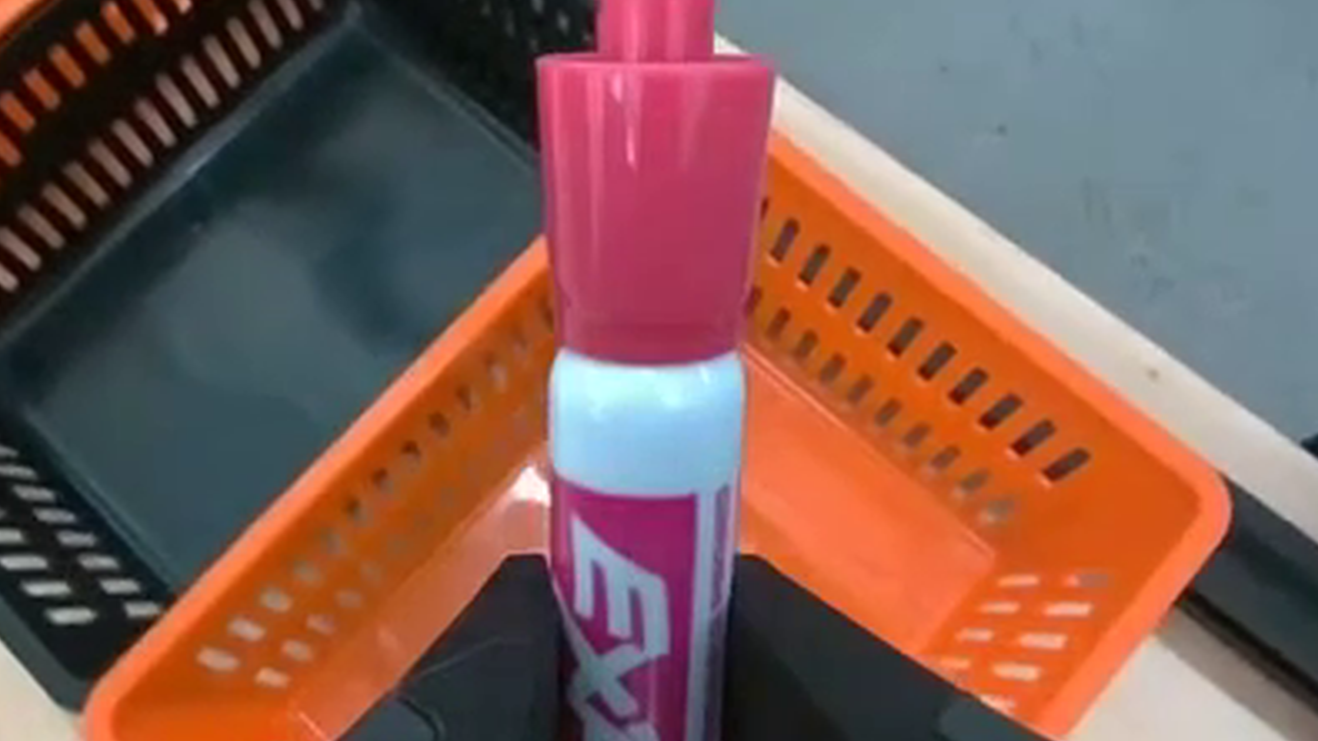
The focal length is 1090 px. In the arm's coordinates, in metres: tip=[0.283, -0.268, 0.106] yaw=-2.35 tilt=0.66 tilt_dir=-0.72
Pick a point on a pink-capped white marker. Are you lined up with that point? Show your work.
Pink-capped white marker: at (635, 468)
Where the gripper would land if lowered vertically: (636, 589)
Offset right in the picture ≈ -0.001 m
Offset up in the picture ≈ 0.006 m
Picture right, in the arm's axes = (cos(yaw), sin(yaw)) = (cos(-2.35), sin(-2.35)) = (-0.703, -0.711)
Picture up, in the arm's axes = (-sin(yaw), cos(yaw)) = (0.711, -0.703)
Move = offset right · picture right + offset up · picture up = -0.001 · (-0.703, -0.711) + 0.006 · (0.711, -0.703) = (0.005, -0.004) m
Target = tip + move = (0.283, -0.268) + (0.005, -0.004) = (0.288, -0.272) m
Length of the move = √(0.005² + (-0.004)²) = 0.006 m
Lined up (within 0.02 m)? 0.006 < 0.02, so yes
